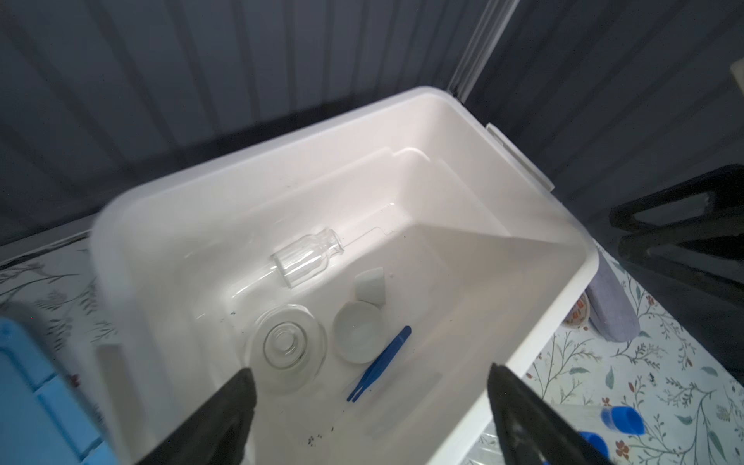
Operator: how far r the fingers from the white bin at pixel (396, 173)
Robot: roughly 29.9 centimetres
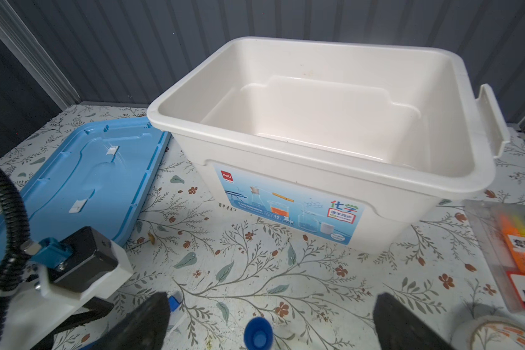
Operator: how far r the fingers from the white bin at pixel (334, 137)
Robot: roughly 35.5 centimetres
